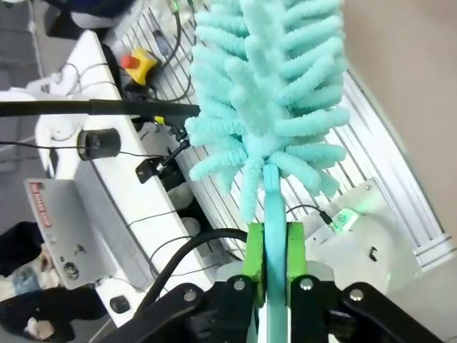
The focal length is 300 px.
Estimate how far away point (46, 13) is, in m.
1.542
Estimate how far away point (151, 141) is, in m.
0.773
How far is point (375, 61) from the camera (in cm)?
41.6
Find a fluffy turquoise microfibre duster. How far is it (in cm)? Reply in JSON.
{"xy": [267, 69], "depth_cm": 11.3}
